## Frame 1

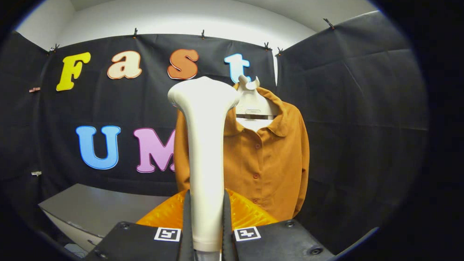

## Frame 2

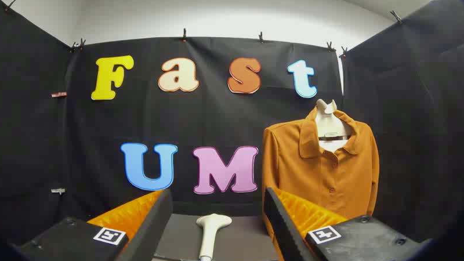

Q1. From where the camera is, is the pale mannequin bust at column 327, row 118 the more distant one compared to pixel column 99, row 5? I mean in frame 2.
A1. no

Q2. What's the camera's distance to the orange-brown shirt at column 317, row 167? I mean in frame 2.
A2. That's 512 millimetres.

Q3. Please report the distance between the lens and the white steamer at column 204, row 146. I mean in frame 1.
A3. 135 millimetres from the camera.

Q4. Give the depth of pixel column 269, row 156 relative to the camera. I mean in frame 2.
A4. 531 millimetres, roughly.

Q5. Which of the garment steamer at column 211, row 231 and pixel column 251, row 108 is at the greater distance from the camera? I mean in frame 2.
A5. That would be pixel column 251, row 108.

